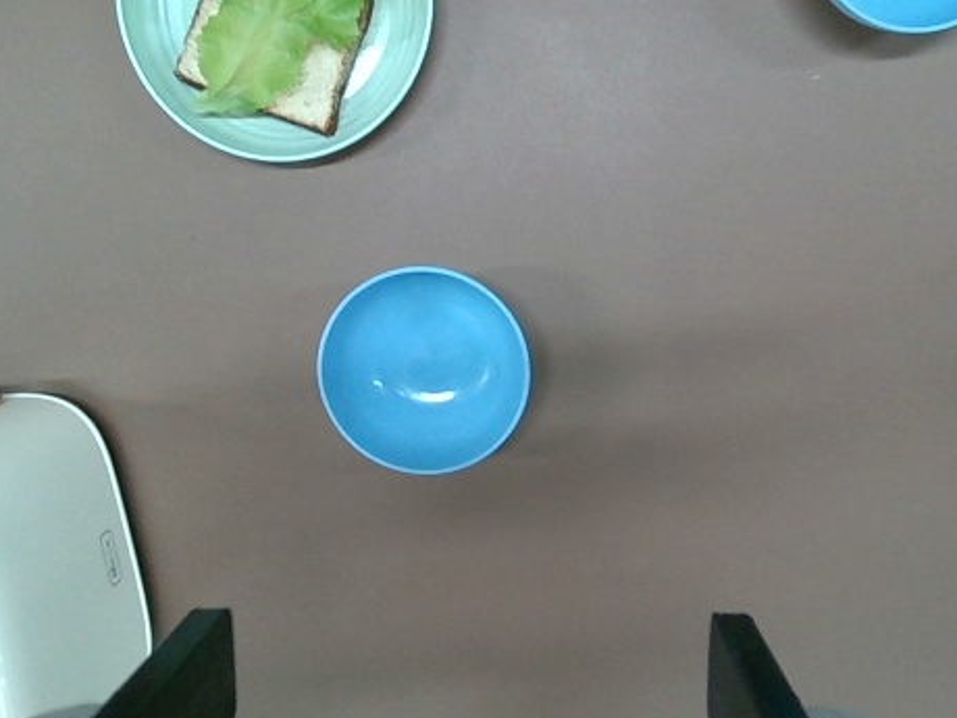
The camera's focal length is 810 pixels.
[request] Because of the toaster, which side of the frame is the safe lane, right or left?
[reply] Right
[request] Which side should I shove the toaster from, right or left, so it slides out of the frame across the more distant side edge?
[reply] Left
